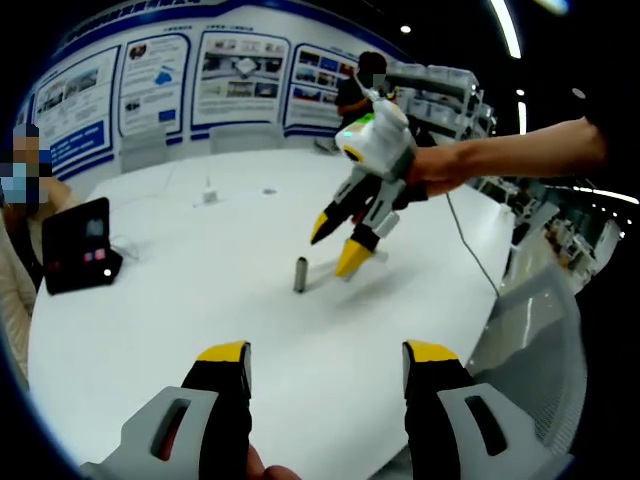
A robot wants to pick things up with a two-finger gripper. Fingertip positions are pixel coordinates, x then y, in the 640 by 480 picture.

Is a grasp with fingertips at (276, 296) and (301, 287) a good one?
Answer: No

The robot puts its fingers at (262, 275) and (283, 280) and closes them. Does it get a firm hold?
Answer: No

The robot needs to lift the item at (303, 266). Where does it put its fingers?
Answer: [[287, 276], [313, 279]]

